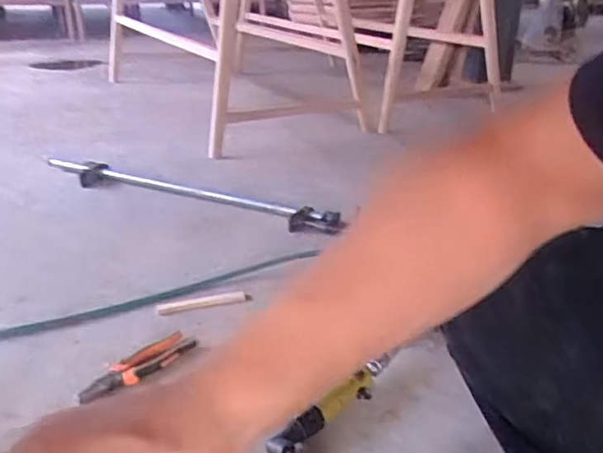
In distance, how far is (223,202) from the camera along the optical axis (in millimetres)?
1505

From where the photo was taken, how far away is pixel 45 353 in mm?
969

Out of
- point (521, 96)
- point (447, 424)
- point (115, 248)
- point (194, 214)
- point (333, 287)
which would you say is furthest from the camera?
point (521, 96)

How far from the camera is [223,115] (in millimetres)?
1820

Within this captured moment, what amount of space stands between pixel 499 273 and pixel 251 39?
254.3 centimetres

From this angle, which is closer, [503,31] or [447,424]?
[447,424]

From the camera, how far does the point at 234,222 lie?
1403 millimetres

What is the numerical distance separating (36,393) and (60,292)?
1.018 ft

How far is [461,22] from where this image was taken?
218.8 centimetres

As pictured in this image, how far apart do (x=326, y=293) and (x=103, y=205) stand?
130.2 cm

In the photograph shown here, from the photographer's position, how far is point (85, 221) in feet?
4.525

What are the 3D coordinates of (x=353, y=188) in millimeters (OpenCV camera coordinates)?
(161, -116, 1734)

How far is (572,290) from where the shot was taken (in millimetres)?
403

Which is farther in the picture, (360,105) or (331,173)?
(360,105)

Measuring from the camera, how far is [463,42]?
2.263 metres

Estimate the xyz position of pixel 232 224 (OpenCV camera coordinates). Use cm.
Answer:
(-16.6, -0.6, 138.6)

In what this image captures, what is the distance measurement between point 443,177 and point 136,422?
0.200 m

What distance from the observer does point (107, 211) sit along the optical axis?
1.433 meters

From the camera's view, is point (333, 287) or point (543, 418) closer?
point (333, 287)

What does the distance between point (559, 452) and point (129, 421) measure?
1.046 ft

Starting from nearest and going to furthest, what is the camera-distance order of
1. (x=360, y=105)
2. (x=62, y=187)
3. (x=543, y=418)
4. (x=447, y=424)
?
1. (x=543, y=418)
2. (x=447, y=424)
3. (x=62, y=187)
4. (x=360, y=105)

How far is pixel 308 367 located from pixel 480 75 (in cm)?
232.2

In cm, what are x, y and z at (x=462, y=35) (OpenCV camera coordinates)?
(64.4, -76.5, 223.8)
